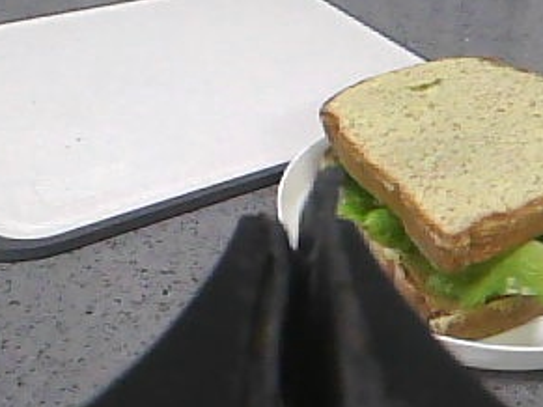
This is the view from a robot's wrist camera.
When you look at this picture and think about how far things are from the camera, which would you say is nearer, pixel 417,96 or pixel 487,4? Answer: Pixel 417,96.
Estimate how far from the lens pixel 181,198 is. Answer: 45.3 centimeters.
Compare pixel 482,114 with pixel 461,226: which one is closer to the camera? Answer: Pixel 461,226.
